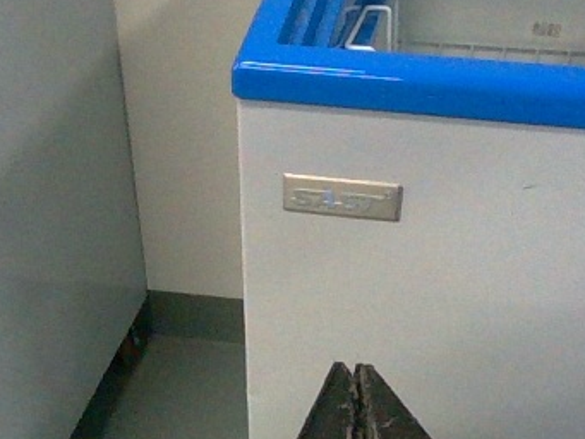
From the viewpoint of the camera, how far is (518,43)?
2.807 feet

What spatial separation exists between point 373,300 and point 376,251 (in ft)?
0.122

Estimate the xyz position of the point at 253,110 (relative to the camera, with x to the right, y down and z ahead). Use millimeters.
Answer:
(-23, -62, 397)

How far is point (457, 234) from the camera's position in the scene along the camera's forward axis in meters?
0.406

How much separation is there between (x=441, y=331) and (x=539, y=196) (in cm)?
11.1

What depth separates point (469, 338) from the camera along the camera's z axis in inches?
17.31

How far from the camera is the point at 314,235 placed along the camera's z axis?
42.7cm

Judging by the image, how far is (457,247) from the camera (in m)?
0.411

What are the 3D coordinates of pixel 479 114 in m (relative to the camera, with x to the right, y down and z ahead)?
(0.100, -0.056, 0.367)

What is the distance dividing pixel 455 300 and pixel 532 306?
0.152 feet

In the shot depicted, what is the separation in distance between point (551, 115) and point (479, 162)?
45mm

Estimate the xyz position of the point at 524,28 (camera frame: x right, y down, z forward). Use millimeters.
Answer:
(283, -234, 846)

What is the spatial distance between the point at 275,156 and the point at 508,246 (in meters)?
0.147

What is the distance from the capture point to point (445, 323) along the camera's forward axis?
437mm

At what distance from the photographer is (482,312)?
16.87 inches

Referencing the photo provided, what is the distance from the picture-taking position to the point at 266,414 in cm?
50.7

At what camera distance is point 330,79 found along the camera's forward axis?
0.378 meters

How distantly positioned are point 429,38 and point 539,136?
534 millimetres
